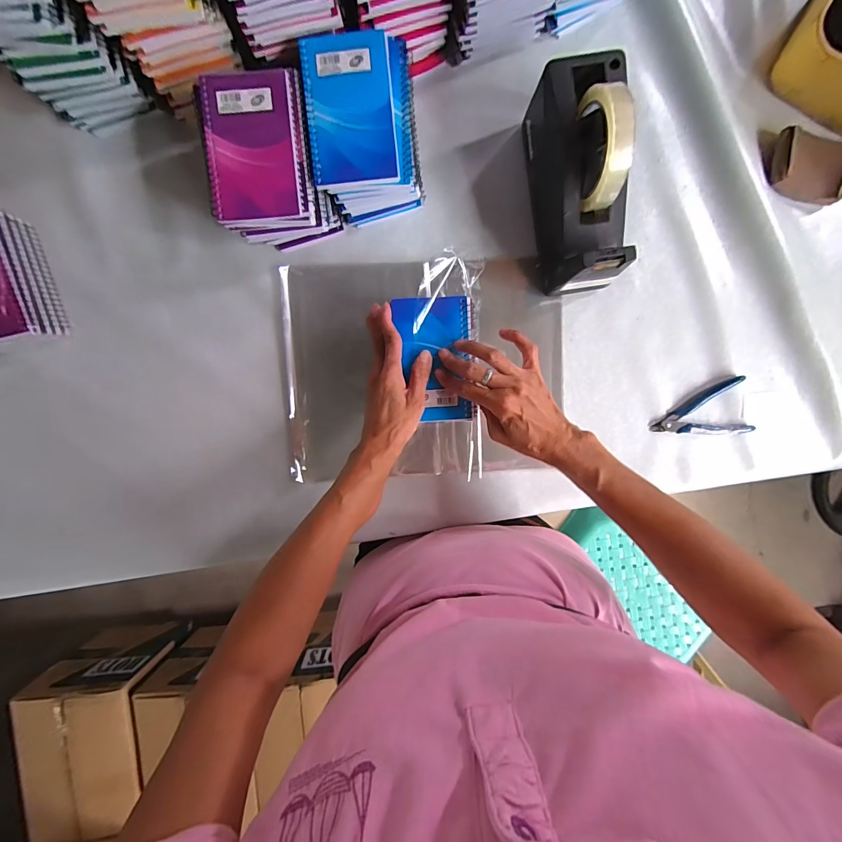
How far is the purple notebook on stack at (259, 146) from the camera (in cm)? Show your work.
Edges: (251, 71), (251, 223)
Physical span across the view ≈ 14.5 cm
Span in the image = 223 - 71 = 152 px
Focal length ≈ 390 px
Depth = focal length × physical span / span in the image = 390 × 14.5 / 152 = 37.2 cm
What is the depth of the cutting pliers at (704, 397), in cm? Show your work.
Edges: (649, 429), (745, 376)
Physical span across the view ≈ 13.4 cm
Span in the image = √((745 - 649)² + (429 - 376)²) = 110 px
Depth = focal length × physical span / span in the image = 390 × 13.4 / 110 = 47.5 cm
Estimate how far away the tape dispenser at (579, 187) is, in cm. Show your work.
Edges: (571, 55), (596, 288)
Physical span across the view ≈ 24.0 cm
Span in the image = √((596 - 571)² + (288 - 55)²) = 234 px
Depth = focal length × physical span / span in the image = 390 × 24.0 / 234 = 40.0 cm
